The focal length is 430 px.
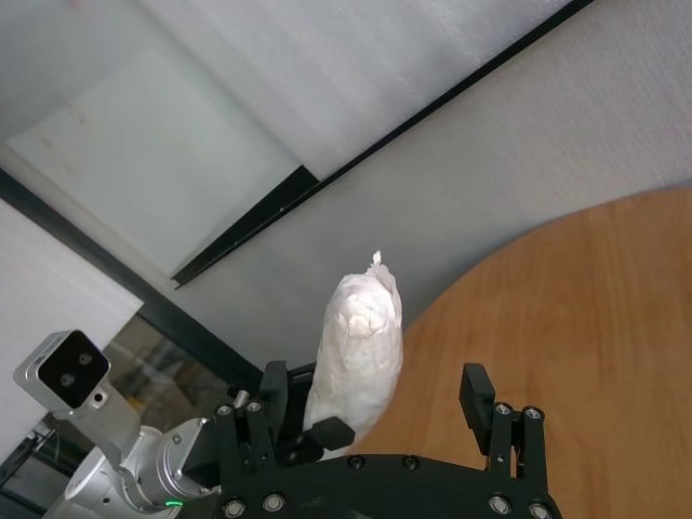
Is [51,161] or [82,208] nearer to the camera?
[51,161]

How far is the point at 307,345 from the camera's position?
1644 millimetres

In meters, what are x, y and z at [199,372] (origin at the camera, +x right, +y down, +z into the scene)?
(-0.818, 0.617, 2.376)

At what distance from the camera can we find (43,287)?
1974 millimetres

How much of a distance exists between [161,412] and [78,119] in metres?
2.68

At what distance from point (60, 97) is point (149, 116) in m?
0.34

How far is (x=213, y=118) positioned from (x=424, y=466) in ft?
2.79

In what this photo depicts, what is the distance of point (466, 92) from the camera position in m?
0.54

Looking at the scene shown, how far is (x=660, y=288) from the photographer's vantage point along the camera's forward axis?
0.41 m

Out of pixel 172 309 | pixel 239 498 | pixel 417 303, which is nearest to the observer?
pixel 239 498

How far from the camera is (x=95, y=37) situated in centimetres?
82.8

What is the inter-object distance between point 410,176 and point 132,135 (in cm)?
73.9

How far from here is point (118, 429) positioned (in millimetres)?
318

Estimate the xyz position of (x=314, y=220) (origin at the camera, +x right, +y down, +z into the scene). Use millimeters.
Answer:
(-70, -92, 939)

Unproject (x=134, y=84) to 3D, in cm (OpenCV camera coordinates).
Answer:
(-44.1, -37.0, 88.3)

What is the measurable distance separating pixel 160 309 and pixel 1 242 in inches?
28.97

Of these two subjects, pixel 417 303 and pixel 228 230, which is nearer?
pixel 417 303

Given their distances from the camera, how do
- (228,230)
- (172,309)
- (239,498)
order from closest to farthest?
(239,498), (228,230), (172,309)

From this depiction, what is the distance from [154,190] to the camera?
122.6 centimetres

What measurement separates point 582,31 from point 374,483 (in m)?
0.49

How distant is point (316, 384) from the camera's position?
24.0cm

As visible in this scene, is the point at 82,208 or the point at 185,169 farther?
the point at 82,208

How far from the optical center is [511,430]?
0.14 m
